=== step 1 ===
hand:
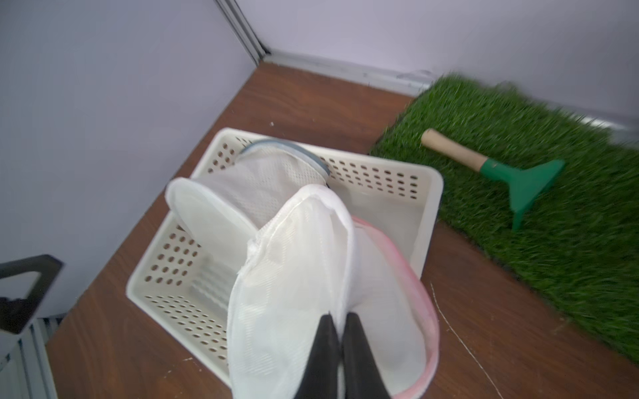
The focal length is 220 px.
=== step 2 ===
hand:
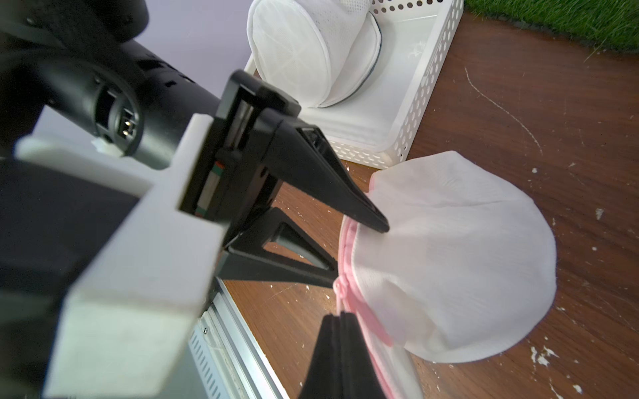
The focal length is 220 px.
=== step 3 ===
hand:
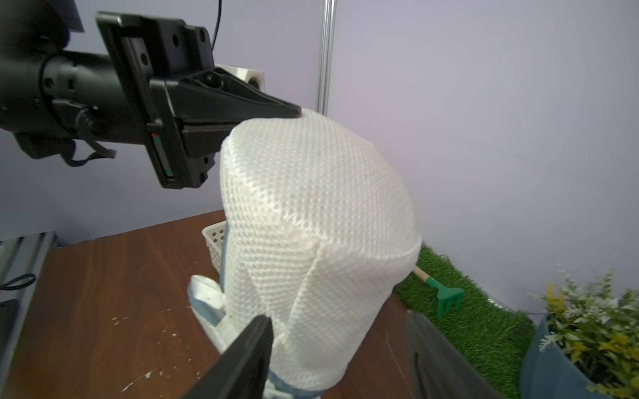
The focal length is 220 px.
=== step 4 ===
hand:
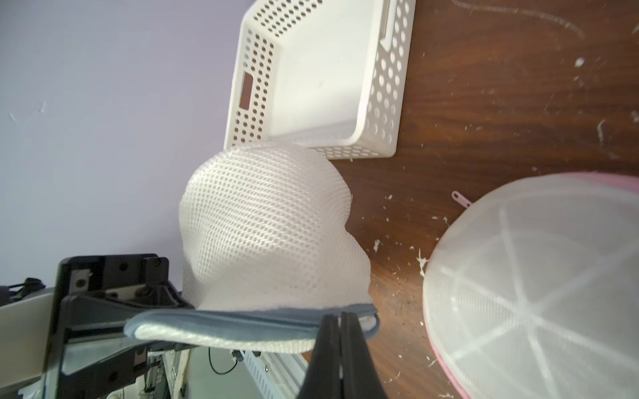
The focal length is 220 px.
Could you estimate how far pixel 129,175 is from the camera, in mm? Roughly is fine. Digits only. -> 553
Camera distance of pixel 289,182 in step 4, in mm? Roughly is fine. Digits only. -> 157
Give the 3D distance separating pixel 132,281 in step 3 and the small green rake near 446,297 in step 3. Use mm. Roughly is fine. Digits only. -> 629
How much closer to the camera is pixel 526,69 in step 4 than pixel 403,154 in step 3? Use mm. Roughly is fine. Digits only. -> 431
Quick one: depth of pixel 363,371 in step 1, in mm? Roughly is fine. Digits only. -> 64
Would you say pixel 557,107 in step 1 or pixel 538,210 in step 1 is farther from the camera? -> pixel 557,107 in step 1
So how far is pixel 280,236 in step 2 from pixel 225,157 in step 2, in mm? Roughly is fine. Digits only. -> 76
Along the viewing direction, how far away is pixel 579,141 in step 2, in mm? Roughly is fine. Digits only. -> 217
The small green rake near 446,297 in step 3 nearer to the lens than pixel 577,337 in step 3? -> no
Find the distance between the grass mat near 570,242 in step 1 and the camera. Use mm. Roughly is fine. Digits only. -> 228
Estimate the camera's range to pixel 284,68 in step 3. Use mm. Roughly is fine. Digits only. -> 707
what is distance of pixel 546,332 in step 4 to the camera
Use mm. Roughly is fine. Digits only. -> 124
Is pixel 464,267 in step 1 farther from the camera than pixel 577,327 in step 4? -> yes
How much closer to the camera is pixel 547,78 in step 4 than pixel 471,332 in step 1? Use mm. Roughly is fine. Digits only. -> 59
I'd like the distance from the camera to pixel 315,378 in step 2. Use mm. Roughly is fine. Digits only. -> 62
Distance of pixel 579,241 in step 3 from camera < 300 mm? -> no
